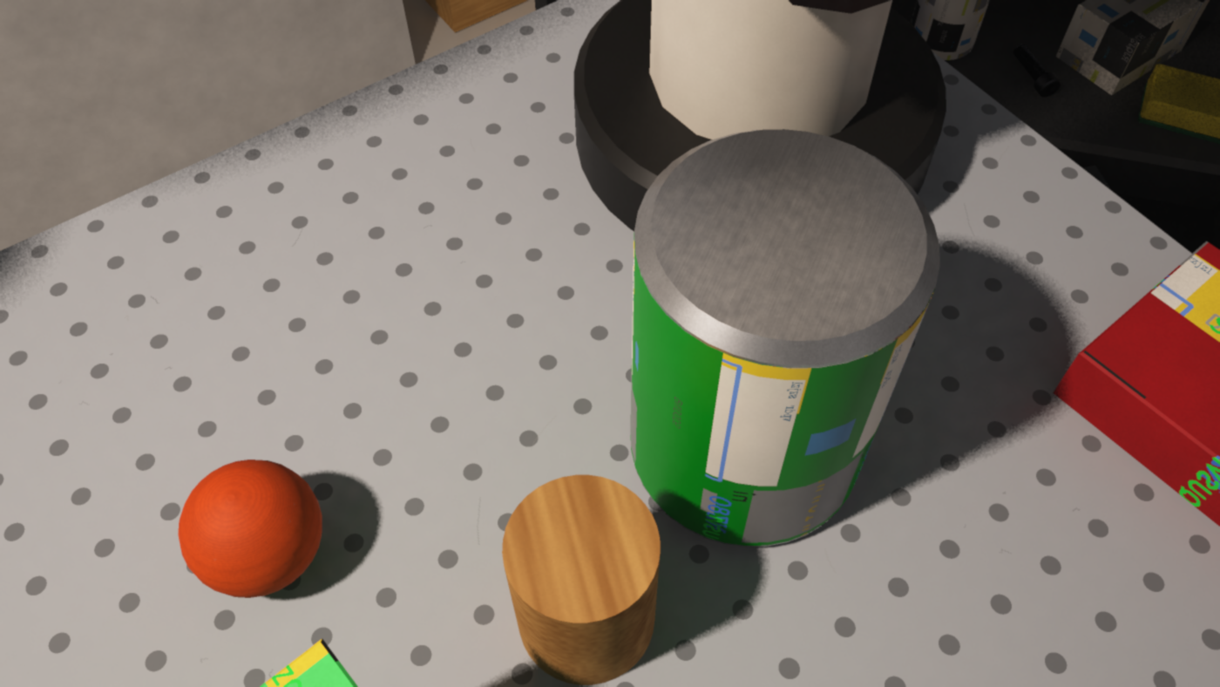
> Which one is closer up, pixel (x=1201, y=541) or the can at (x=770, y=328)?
the can at (x=770, y=328)
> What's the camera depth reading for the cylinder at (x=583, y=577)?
10.5 inches
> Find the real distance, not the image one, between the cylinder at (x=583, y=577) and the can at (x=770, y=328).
3.2 inches
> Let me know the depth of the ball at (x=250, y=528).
11.5 inches
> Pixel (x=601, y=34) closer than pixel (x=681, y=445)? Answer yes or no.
no
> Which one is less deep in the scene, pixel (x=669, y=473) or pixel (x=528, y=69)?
pixel (x=669, y=473)
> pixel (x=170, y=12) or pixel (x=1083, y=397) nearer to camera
pixel (x=1083, y=397)
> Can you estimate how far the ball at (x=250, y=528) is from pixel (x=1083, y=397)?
10.3 inches
